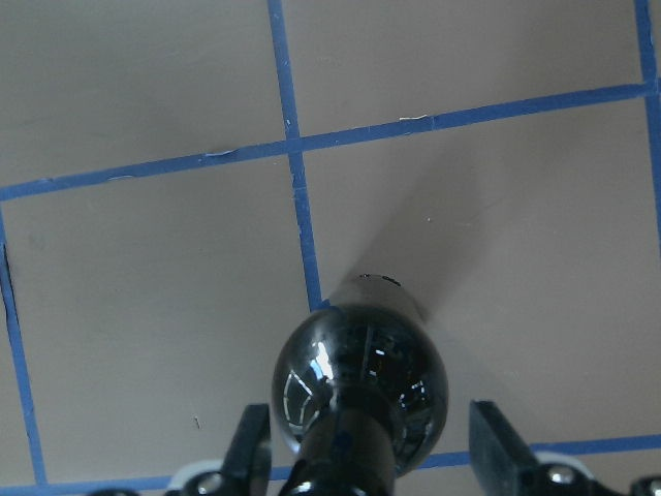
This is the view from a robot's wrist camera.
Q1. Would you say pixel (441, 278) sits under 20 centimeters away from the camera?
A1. No

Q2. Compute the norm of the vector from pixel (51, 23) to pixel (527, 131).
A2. About 35.7 centimeters

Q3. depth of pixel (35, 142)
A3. About 36.4 centimeters

